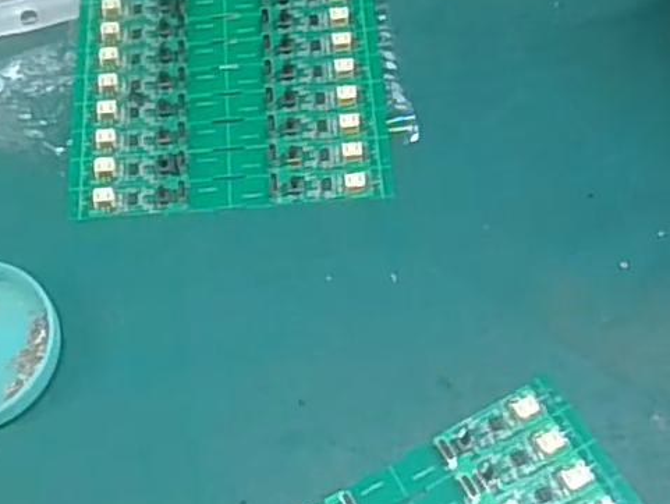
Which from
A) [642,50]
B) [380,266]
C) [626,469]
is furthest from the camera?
[642,50]

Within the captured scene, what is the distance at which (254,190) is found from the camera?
0.357 m

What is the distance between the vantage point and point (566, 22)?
396mm

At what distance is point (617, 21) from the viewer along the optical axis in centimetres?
39.2

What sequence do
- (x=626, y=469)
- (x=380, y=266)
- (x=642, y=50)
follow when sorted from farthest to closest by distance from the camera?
1. (x=642, y=50)
2. (x=380, y=266)
3. (x=626, y=469)

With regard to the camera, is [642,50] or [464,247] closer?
[464,247]

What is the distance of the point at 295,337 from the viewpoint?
0.331 meters

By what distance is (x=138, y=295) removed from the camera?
0.340m

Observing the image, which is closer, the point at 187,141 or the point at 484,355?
the point at 484,355

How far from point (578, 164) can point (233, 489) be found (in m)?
0.191

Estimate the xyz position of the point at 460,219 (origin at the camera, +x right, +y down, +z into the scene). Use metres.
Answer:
(0.050, -0.013, 0.351)

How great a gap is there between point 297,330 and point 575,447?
108 mm

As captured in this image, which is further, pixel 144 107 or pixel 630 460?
pixel 144 107

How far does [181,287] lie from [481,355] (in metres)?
0.119

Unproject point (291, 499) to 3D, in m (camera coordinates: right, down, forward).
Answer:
(-0.015, 0.086, 0.303)

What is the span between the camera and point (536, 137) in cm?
37.0

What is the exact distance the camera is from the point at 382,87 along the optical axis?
37.7 cm

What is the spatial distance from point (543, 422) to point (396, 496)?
2.32 inches

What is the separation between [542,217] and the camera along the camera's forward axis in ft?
1.155

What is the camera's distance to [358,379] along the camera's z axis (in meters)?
0.323

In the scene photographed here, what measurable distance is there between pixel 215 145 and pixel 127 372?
10.4 centimetres

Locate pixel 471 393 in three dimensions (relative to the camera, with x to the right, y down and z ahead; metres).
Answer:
(0.050, 0.052, 0.320)
